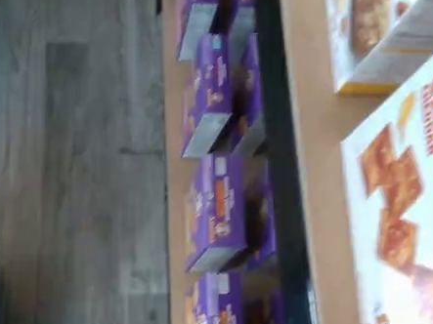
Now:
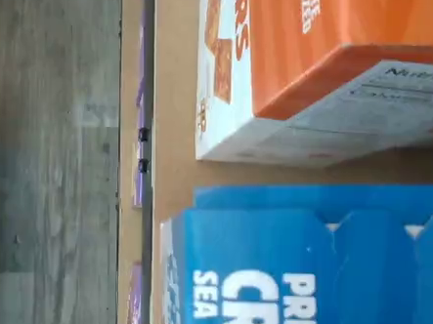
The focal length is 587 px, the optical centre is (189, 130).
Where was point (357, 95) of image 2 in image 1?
out of view
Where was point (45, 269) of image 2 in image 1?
out of view
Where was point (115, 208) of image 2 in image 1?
out of view
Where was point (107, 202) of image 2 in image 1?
out of view
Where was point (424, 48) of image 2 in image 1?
out of view
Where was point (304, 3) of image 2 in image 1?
out of view
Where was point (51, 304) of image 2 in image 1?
out of view
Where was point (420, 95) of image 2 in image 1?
out of view
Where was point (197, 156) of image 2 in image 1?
out of view
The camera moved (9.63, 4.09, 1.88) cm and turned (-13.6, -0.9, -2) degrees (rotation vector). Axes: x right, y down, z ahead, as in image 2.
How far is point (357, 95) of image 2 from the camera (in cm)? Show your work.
Same point in image 1: out of view, so can't triangulate
Depth by eye ≈ 16.2 cm
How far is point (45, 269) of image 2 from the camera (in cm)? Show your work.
Same point in image 1: out of view, so can't triangulate
Depth by eye ≈ 99.4 cm
